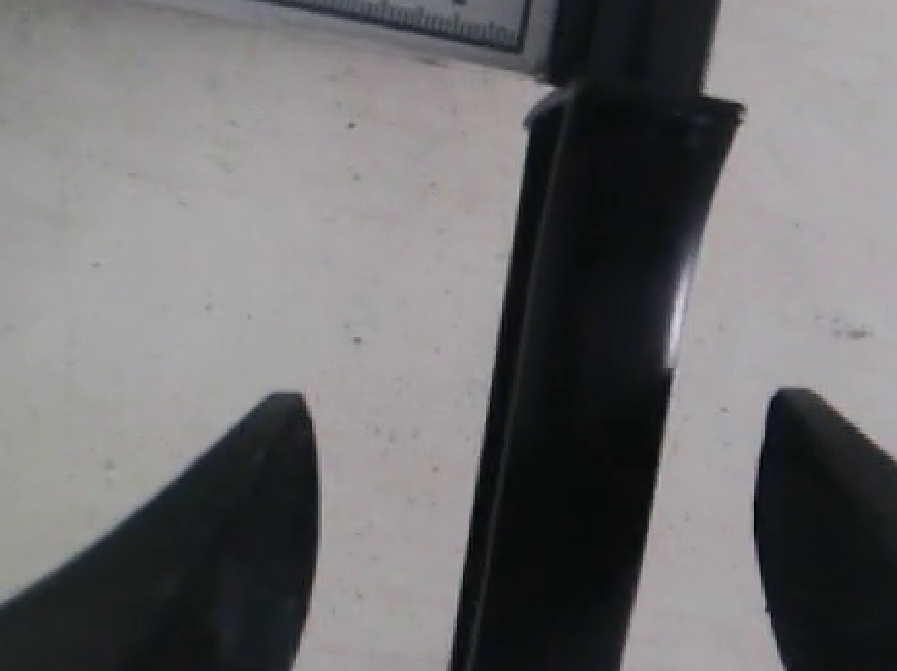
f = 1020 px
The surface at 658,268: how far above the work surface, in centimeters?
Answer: approx. 8.8 cm
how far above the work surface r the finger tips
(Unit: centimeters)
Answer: approx. 6.6 cm
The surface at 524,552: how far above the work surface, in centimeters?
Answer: approx. 8.5 cm
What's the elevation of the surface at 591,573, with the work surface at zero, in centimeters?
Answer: approx. 8.6 cm
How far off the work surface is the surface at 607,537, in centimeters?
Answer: approx. 8.6 cm
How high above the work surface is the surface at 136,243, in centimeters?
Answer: approx. 0.0 cm
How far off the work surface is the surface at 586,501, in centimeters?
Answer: approx. 8.6 cm
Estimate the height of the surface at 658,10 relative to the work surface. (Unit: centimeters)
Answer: approx. 7.5 cm
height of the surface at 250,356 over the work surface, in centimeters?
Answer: approx. 0.0 cm
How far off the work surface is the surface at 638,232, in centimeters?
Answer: approx. 8.8 cm
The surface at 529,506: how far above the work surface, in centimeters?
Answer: approx. 8.6 cm
